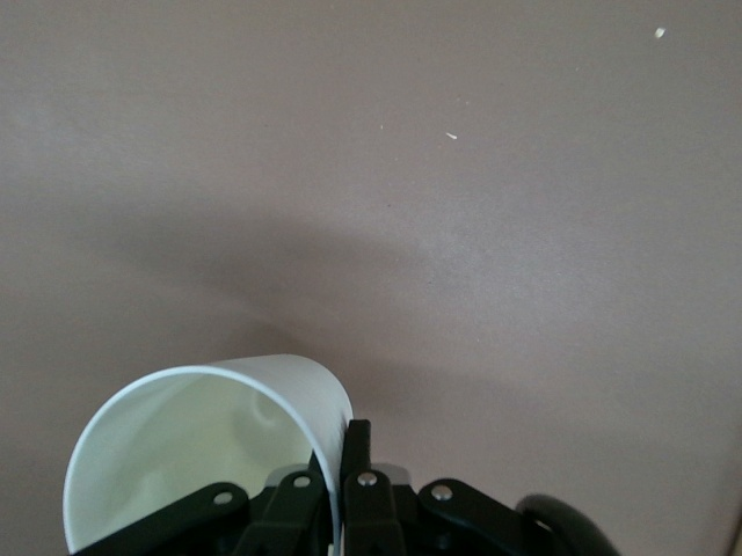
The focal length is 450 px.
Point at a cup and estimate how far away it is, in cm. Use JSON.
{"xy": [183, 429], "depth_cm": 17.1}
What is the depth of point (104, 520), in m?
0.133
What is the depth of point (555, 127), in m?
0.248
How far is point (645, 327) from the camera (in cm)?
25.2
